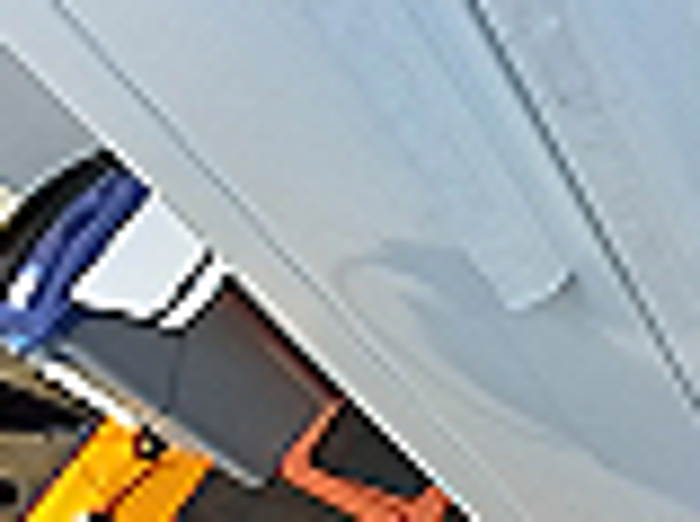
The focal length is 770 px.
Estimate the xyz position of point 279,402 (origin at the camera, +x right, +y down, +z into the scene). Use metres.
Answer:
(-0.146, 0.301, 1.632)

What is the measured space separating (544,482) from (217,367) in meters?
1.027

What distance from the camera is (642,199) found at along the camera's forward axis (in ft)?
0.894

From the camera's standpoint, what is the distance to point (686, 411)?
1.242 ft

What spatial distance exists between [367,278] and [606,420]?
0.171 meters

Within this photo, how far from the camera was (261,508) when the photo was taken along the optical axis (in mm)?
1645

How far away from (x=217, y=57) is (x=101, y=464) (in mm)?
1849

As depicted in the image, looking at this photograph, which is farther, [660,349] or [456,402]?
[456,402]

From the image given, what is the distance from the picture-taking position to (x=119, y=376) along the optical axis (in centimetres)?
144.1

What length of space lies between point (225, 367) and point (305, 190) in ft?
3.762

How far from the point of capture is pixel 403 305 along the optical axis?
0.492 m

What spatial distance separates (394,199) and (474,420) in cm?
25.5

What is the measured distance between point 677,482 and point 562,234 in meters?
0.224

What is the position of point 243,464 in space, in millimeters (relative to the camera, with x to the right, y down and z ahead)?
(-221, 430, 1621)

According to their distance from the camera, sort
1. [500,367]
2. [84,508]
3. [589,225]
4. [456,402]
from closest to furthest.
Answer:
1. [589,225]
2. [500,367]
3. [456,402]
4. [84,508]

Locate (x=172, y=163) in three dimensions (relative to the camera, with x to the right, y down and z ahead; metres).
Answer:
(-0.116, -0.064, 0.534)

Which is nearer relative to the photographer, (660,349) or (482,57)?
(482,57)

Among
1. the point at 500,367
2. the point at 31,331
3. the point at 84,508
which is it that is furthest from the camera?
the point at 84,508

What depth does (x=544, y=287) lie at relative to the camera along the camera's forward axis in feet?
1.113

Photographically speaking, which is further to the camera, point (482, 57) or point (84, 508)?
point (84, 508)

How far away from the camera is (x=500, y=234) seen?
324mm

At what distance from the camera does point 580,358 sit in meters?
0.402

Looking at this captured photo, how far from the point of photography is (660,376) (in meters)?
0.366
